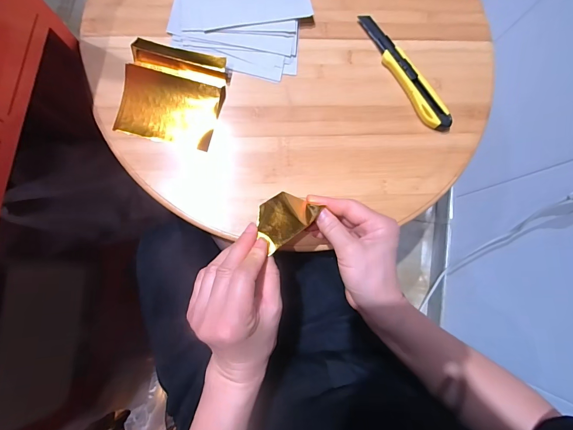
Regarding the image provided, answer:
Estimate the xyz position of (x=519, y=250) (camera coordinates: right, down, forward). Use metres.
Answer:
(0.469, 0.072, 0.636)

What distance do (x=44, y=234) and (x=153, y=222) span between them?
303 millimetres

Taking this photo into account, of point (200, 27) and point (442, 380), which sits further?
point (200, 27)

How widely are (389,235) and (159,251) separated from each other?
30.6 cm

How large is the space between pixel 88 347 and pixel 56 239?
257mm

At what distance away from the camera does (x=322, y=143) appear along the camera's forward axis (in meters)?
0.431

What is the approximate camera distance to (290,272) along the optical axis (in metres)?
0.438

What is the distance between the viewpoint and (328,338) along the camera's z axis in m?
0.444

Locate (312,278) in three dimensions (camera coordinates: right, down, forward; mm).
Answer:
(37, 88, 444)

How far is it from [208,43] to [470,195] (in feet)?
2.387

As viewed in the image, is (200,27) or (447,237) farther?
(447,237)

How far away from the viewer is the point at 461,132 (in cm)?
44.6

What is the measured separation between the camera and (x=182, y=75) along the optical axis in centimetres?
41.8

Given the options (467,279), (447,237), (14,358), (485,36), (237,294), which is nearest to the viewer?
(237,294)

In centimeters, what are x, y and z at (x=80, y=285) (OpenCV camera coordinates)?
(-41.3, 14.1, 65.7)

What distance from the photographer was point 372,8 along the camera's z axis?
46.5cm

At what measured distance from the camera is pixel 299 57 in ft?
1.471

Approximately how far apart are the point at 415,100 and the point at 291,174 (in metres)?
0.202

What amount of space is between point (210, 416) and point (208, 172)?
272 millimetres

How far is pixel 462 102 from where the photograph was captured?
456 mm

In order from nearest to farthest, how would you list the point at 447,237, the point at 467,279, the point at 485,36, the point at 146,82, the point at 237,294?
1. the point at 237,294
2. the point at 146,82
3. the point at 485,36
4. the point at 467,279
5. the point at 447,237

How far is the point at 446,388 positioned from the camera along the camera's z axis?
313 millimetres

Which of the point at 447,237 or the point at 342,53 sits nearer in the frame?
the point at 342,53
